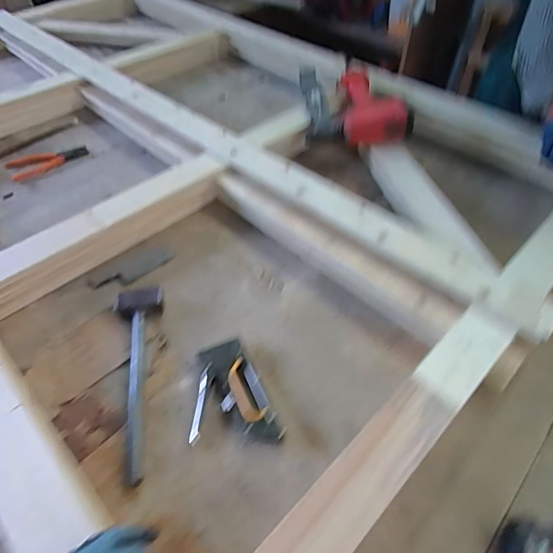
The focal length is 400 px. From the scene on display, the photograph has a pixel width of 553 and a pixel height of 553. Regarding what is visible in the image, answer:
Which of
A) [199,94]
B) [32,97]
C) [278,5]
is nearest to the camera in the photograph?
[32,97]

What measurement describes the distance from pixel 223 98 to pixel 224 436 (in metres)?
1.029

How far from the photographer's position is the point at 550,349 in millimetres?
642

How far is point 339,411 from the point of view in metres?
0.587

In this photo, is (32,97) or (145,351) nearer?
(145,351)

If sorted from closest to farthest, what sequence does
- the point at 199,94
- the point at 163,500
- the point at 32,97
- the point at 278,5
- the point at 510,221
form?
the point at 163,500 → the point at 510,221 → the point at 32,97 → the point at 199,94 → the point at 278,5

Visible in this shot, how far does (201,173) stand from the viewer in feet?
2.792

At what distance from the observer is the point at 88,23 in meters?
1.419

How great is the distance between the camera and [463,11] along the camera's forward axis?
1607mm

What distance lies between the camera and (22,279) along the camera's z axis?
686 millimetres

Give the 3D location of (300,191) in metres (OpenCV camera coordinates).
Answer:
(0.046, -0.164, 0.779)

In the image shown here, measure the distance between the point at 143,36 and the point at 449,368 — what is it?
4.686ft

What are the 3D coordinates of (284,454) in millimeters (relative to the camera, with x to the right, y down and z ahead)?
(11, 241, 543)

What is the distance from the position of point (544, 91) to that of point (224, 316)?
83.5 centimetres

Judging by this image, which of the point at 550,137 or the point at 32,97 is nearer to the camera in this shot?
the point at 550,137

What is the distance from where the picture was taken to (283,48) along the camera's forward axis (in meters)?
1.353

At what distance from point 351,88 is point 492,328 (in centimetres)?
74.4

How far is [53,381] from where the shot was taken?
62.7 centimetres

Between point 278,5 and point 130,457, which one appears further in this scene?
point 278,5

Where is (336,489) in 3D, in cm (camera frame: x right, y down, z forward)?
(6.7, 23.8, 44.9)

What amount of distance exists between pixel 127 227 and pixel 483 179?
78.1 centimetres

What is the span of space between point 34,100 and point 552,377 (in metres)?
1.335

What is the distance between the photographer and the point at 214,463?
53.7 cm
